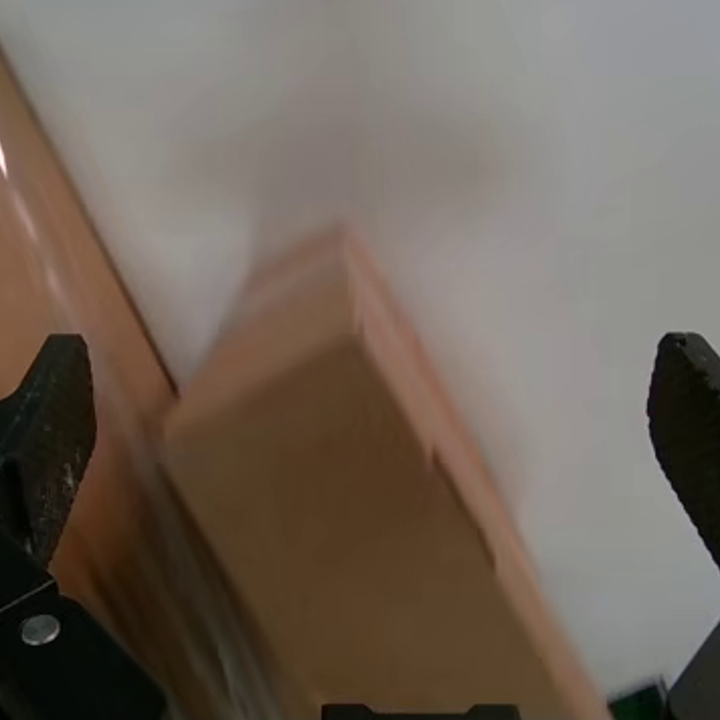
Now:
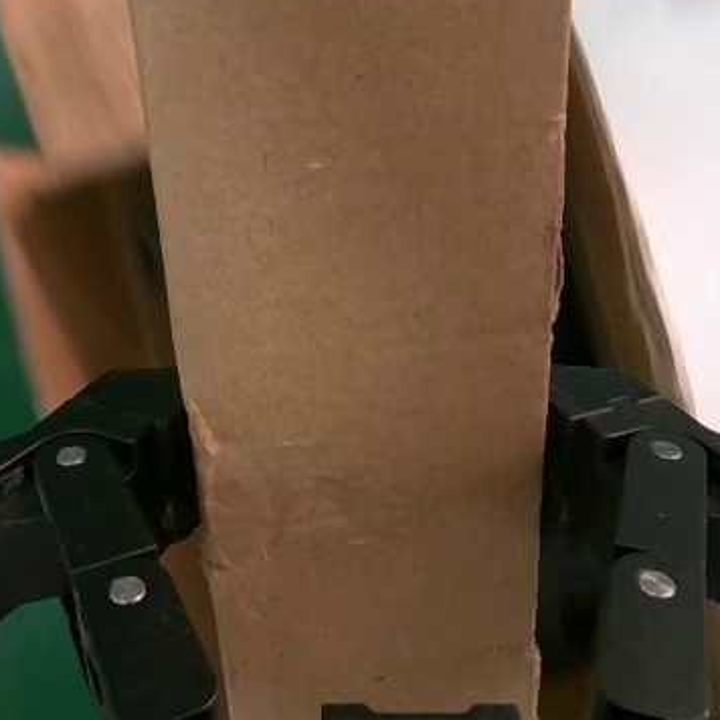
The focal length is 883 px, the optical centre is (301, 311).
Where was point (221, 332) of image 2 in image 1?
moved
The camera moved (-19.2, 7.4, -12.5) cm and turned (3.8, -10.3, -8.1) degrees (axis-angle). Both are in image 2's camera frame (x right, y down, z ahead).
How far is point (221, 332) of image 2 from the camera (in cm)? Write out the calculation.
Same point in image 1: it moved, so can't triangulate
Estimated depth ~ 12.4 cm
